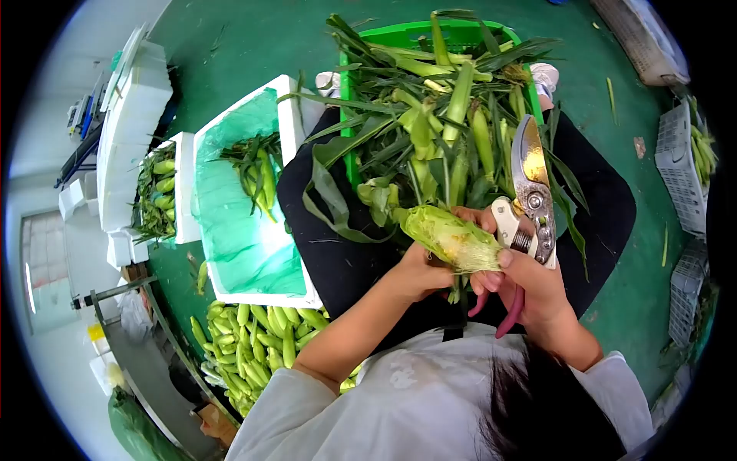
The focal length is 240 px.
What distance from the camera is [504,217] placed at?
163 mm

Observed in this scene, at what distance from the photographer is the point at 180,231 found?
713mm

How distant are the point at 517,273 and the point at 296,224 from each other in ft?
1.103

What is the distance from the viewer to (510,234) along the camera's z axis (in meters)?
0.165

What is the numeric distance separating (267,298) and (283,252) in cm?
32.9

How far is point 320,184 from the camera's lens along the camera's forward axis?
36.5cm

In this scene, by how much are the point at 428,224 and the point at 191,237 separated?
87.8 cm

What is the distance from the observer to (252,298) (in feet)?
1.947

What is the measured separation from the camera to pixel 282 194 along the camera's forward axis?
1.309 ft

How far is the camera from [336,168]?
41.8 centimetres

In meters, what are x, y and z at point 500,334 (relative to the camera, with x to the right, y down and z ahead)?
(0.140, 0.111, 0.197)

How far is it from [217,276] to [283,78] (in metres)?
0.651

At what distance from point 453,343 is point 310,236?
0.920ft

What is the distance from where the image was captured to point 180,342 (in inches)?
60.46

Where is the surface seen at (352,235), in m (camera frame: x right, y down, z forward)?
(-0.019, 0.013, 0.358)

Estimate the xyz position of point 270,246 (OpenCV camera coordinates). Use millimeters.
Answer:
(-379, 79, 892)

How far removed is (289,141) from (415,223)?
0.422m

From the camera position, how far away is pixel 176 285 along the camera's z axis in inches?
52.32
